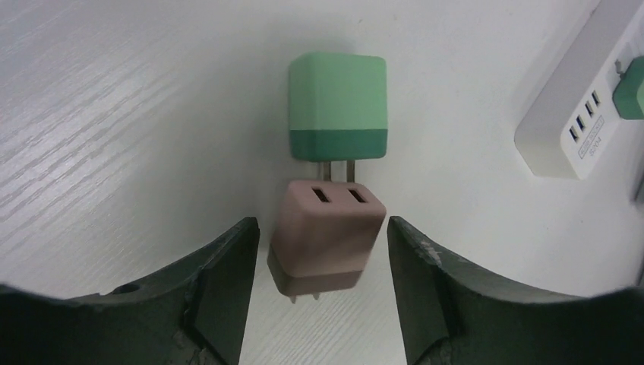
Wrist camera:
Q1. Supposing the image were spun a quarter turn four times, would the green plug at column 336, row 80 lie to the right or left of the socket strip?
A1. left

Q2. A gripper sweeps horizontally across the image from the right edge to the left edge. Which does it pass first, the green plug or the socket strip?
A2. the socket strip

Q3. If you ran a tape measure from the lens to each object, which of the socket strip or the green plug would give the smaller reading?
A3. the green plug

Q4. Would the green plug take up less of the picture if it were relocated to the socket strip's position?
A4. yes

